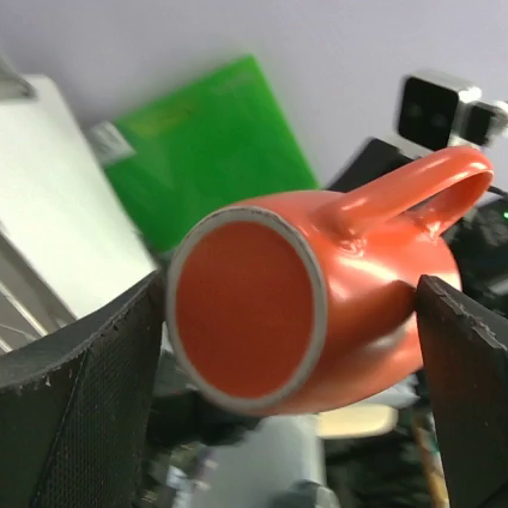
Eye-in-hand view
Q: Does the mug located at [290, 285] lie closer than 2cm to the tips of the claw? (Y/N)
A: N
